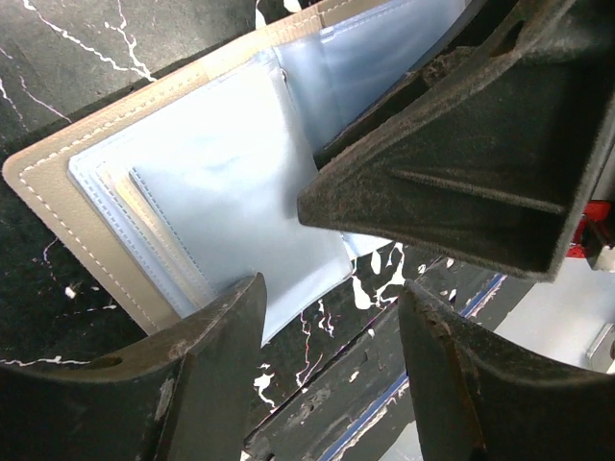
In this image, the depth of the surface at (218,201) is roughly 142mm.
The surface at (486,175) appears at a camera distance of 112mm.
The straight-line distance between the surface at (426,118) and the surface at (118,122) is 84mm.
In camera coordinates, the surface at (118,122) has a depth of 118mm.
